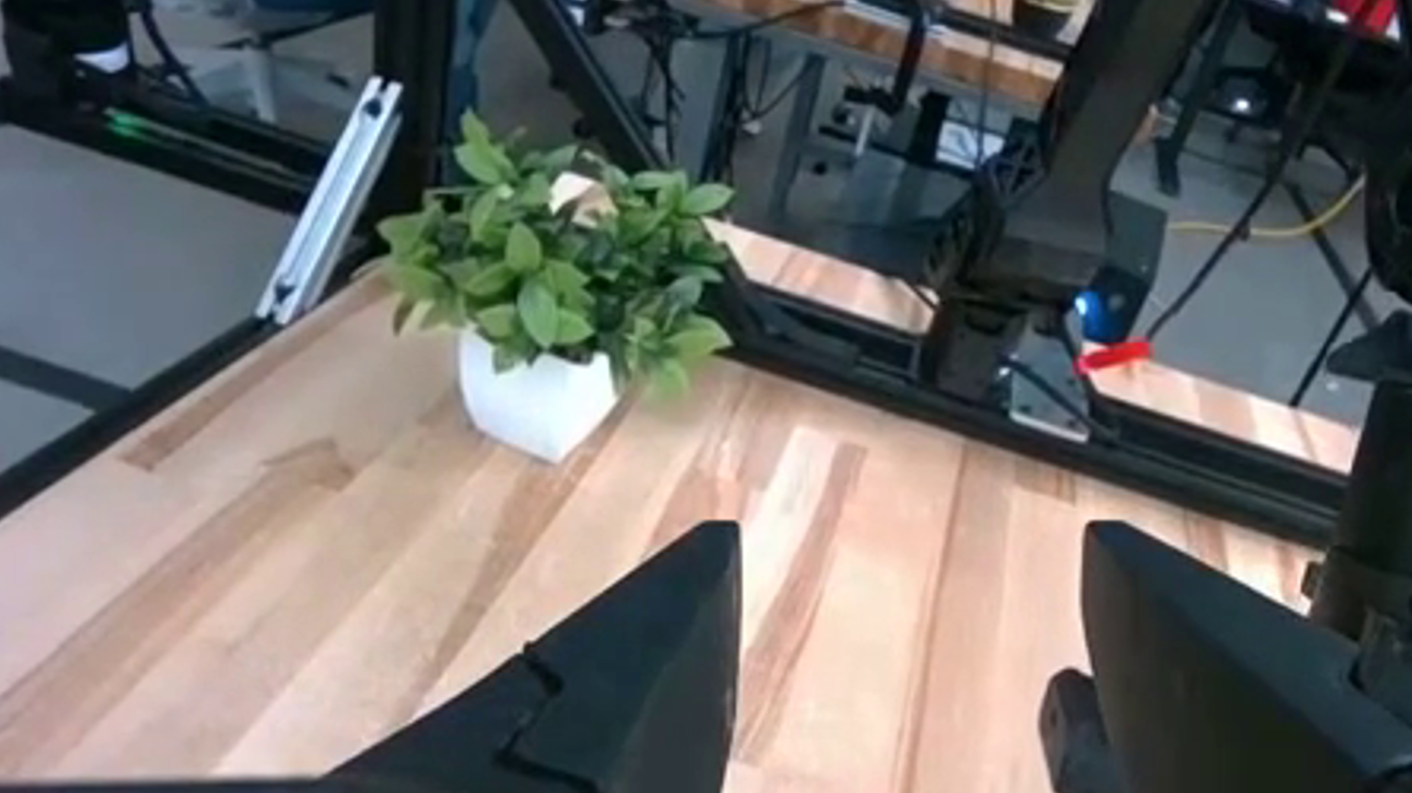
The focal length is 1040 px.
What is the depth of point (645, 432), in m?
0.552
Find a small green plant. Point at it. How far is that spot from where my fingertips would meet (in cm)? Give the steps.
Where the fingertips would meet: at (935, 575), depth ≈ 10.9 cm
Small green plant: at (572, 280), depth ≈ 43.0 cm
Ahead = object depth − fingertip depth = 43.0 − 10.9 = 32.1 cm
Right of the fingertips ≈ -12.0 cm
Down from the fingertips ≈ -6.8 cm
Total distance = √(ahead² + right² + down²) = √(32.1² + (-12.0)² + (-6.8)²) = 34.9 cm
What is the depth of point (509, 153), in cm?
43.7
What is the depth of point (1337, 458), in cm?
70.5
